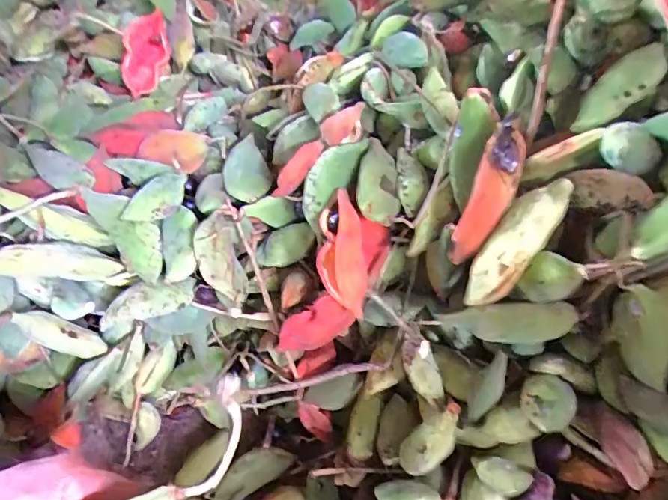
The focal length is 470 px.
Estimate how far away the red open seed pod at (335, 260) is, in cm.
41.8
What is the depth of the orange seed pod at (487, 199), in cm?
33.7
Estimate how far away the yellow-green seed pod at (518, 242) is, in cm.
33.0
